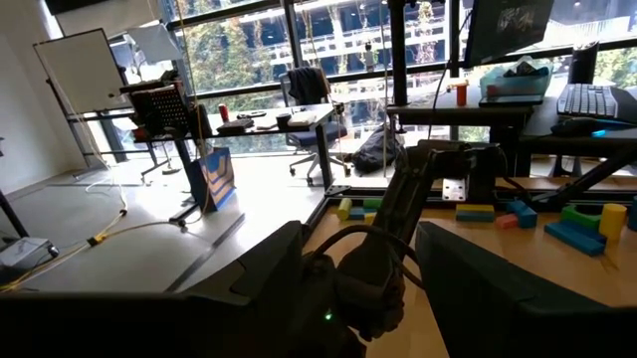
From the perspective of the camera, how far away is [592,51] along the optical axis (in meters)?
1.890

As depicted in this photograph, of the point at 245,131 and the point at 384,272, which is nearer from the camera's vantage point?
the point at 384,272

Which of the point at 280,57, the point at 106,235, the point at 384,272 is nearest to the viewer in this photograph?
the point at 384,272

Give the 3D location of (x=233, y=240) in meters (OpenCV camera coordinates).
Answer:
(-0.679, 0.446, 2.481)

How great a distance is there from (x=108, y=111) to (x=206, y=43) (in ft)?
5.314

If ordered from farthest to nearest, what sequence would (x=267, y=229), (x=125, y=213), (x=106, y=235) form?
(x=125, y=213) > (x=106, y=235) > (x=267, y=229)

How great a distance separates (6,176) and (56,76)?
1.432 meters

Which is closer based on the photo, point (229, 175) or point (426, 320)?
point (426, 320)

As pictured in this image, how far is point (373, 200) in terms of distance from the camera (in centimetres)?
78.6

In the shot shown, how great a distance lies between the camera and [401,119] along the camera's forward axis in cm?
114.6

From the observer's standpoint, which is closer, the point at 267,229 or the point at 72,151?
the point at 267,229

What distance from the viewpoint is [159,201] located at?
3.374m

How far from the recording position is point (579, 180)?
651 millimetres

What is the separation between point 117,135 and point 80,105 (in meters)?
0.564

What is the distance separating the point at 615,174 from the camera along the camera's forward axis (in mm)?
739

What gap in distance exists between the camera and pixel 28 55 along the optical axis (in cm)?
410.2

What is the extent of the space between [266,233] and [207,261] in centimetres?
47.7

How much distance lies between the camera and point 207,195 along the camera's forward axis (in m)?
2.975

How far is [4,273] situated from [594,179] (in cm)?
338.2

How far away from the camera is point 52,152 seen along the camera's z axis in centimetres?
443.3

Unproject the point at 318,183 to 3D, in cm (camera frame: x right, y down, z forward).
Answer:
(-2.5, 1.2, 326.0)

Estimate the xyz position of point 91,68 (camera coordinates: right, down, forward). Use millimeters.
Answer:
(-2652, -1316, 3668)

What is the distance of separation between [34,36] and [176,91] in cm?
336.0
